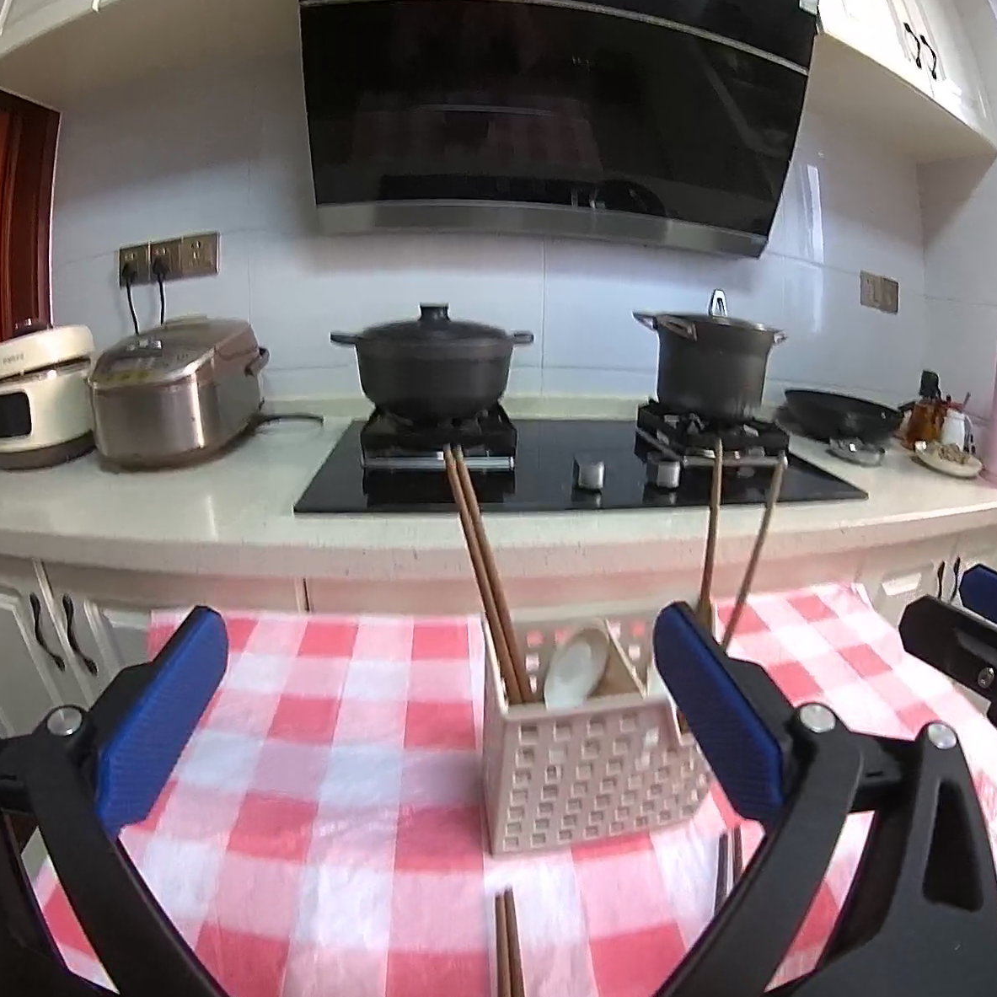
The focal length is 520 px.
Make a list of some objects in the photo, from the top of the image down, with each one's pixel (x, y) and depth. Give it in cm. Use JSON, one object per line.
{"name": "black cooking pot", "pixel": [712, 366], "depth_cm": 70.4}
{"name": "black cooking pot", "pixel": [433, 367], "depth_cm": 68.3}
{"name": "silver rice cooker", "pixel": [178, 392], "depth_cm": 68.5}
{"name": "black frying pan", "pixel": [822, 415], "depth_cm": 87.3}
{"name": "black gas stove", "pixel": [661, 458], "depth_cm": 75.4}
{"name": "brown wooden chopstick", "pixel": [513, 683], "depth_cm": 27.8}
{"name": "beige plastic utensil basket", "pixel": [619, 762], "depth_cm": 23.5}

